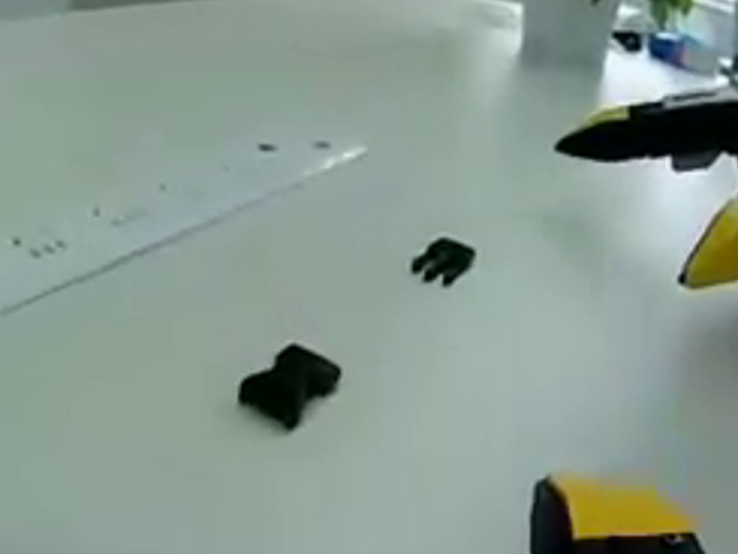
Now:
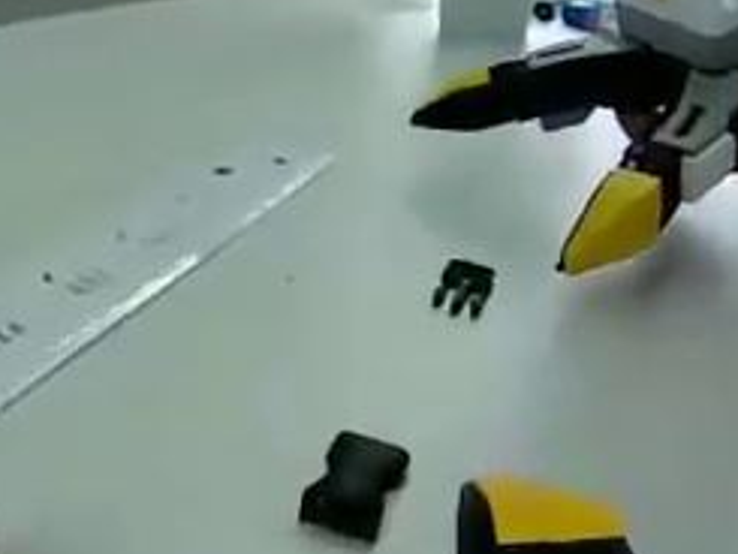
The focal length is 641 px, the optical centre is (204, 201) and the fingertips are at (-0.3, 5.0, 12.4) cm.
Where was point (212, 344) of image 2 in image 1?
[215, 274]
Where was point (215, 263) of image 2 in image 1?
[240, 217]
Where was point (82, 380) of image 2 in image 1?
[105, 285]
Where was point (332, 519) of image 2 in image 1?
[264, 400]
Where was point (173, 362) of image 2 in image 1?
[180, 282]
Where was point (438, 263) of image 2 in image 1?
[430, 240]
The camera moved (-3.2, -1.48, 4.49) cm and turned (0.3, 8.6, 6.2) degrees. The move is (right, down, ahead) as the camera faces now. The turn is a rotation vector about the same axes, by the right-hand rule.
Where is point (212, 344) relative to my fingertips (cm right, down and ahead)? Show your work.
In image 1: (215, 274)
Lens distortion: small
Without the rotation = (215, 274) rotated by (-0.3, -8.6, -6.2) degrees = (127, 282)
Shift in x = 127 - 212 = -85 px
Pixels from centre = 127 - 204 = -77 px
Depth = (focal length × move right - pixels from centre × move ahead) / shift = (641 × (-3.2) - (-77) × 4.49) / (-85) = (-2051.2 - (-345.73)) / (-85) = -1705.47 / (-85) = 20.1 cm
Right of the camera = (x - centre x) × depth / focal length = (212 - 204) × 20.1 / 641 = 0.3 cm
Down from the camera = (y - centre y) × depth / focal length = (344 - 201) × 20.1 / 641 = 4.5 cm
Offset = (right, down, depth) - fingertips = (0.3, 4.5, 20.1) - (-0.3, 5.0, 12.4) = (0.6, -0.5, 7.7) cm
Between the fingers? no
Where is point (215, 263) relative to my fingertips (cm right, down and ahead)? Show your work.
In image 1: (240, 217)
Lens distortion: small
Without the rotation = (240, 217) rotated by (-0.3, -8.6, -6.2) degrees = (145, 222)
Shift in x = 145 - 215 = -70 px
Pixels from centre = 145 - 204 = -59 px
Depth = (focal length × move right - pixels from centre × move ahead) / shift = (641 × (-3.2) - (-59) × 4.49) / (-70) = (-2051.2 - (-264.91)) / (-70) = -1786.29 / (-70) = 25.5 cm
Right of the camera = (x - centre x) × depth / focal length = (215 - 204) × 25.5 / 641 = 0.4 cm
Down from the camera = (y - centre y) × depth / focal length = (263 - 201) × 25.5 / 641 = 2.5 cm
Offset = (right, down, depth) - fingertips = (0.4, 2.5, 25.5) - (-0.3, 5.0, 12.4) = (0.7, -2.5, 13.1) cm
Between the fingers? no
